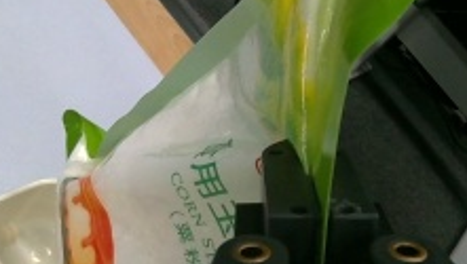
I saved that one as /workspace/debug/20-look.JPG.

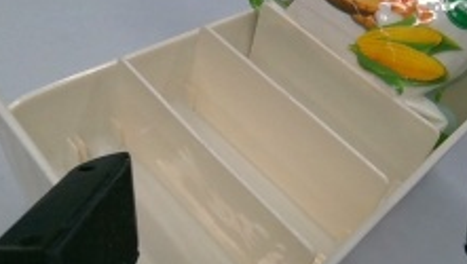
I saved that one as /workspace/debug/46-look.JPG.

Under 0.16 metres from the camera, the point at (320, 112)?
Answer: No
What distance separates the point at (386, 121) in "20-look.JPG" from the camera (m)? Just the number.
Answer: 1.75
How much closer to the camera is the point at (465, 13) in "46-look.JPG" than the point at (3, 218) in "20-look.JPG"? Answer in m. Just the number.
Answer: 0.05
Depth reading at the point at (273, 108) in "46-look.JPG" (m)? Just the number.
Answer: 0.23
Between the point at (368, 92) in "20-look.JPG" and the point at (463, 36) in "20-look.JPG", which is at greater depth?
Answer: point at (368, 92) in "20-look.JPG"
